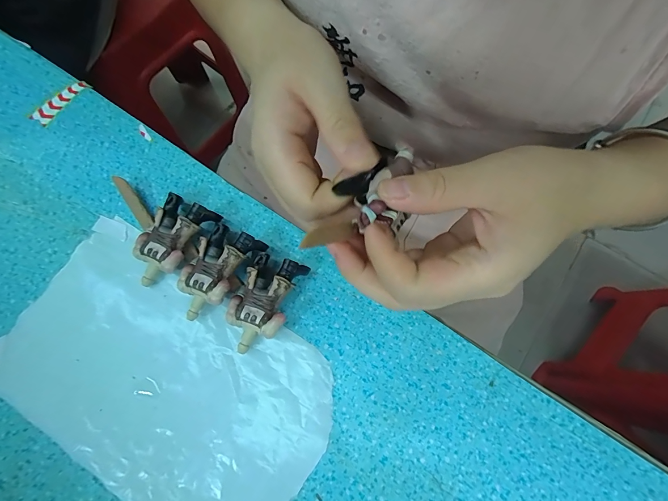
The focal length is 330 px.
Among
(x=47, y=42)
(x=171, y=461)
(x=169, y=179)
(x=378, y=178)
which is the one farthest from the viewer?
(x=47, y=42)

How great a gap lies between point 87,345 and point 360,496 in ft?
0.592

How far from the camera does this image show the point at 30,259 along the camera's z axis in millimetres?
213

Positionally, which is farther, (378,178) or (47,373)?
(47,373)

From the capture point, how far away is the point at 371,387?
19.6cm

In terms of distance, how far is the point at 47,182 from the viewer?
23.0cm

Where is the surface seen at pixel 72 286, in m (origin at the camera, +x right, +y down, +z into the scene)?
(-0.165, 0.023, 0.207)

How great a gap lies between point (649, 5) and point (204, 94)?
1310mm

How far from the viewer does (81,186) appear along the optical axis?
9.10 inches

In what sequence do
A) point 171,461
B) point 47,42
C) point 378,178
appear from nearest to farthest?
1. point 378,178
2. point 171,461
3. point 47,42

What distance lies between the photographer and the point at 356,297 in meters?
0.213

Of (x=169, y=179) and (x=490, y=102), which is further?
(x=169, y=179)

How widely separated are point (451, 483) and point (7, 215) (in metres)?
0.324

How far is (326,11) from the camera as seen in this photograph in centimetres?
19.3

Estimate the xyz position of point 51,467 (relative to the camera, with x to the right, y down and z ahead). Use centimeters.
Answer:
(-15.4, 11.9, 17.9)

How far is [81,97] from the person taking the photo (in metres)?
0.253

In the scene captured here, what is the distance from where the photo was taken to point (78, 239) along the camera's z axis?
0.219 meters

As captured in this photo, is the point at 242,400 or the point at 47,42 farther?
the point at 47,42

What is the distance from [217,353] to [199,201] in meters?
0.105

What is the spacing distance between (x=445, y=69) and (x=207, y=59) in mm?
1248

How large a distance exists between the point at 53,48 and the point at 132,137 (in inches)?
17.81

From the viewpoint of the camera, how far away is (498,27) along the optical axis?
6.10 inches

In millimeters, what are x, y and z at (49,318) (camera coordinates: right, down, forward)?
(-174, 42, 201)
